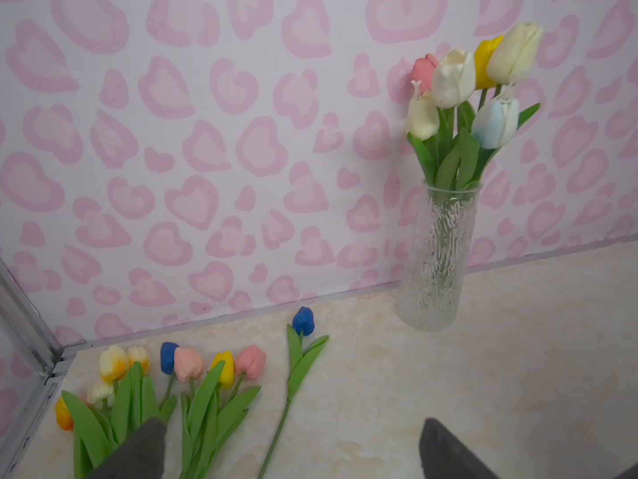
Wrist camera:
**To slide the thin green stem @ (274, 439) toward the vase @ (437, 262), which way do I push it, right or left, from the camera's view?**
right

**Which way would a fan aimed from the thin green stem @ (274, 439) at the vase @ (437, 262) push the air, left or right as seen by the camera?**
right

